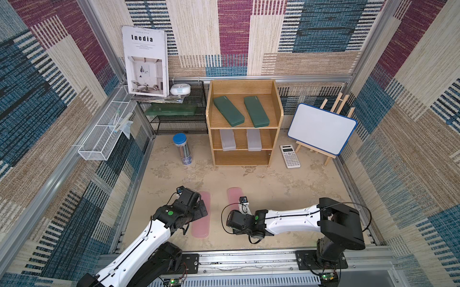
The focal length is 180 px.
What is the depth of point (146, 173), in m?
1.043
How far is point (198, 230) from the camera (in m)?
0.826
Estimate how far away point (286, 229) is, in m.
0.541
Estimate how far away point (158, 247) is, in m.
0.516
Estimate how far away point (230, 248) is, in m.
0.793
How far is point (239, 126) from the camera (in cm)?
80.7
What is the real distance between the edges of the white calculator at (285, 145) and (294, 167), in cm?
16.7
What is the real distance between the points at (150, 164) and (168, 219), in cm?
63.1
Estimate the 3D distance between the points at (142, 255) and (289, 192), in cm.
72.0
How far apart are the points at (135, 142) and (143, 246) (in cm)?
75.2
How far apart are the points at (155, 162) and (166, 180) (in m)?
0.163
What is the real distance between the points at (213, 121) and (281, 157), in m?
0.498
